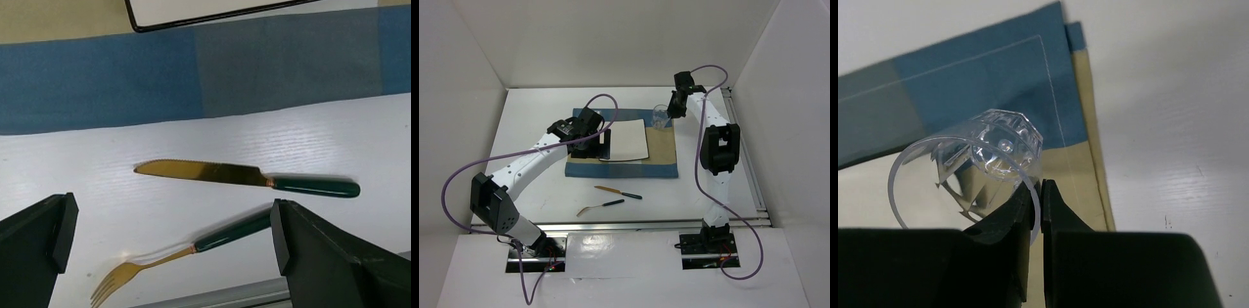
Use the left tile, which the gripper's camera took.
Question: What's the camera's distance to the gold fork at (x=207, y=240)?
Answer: I'd say 333 mm.

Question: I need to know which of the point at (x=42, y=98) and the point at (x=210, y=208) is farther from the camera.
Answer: My answer is the point at (x=210, y=208).

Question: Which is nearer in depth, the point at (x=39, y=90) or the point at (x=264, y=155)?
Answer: That's the point at (x=39, y=90).

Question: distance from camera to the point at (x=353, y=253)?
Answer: Roughly 92 mm.

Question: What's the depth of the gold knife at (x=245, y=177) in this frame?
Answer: Depth: 323 mm.

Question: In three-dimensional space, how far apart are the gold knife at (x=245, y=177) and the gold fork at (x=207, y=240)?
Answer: That's roughly 65 mm.

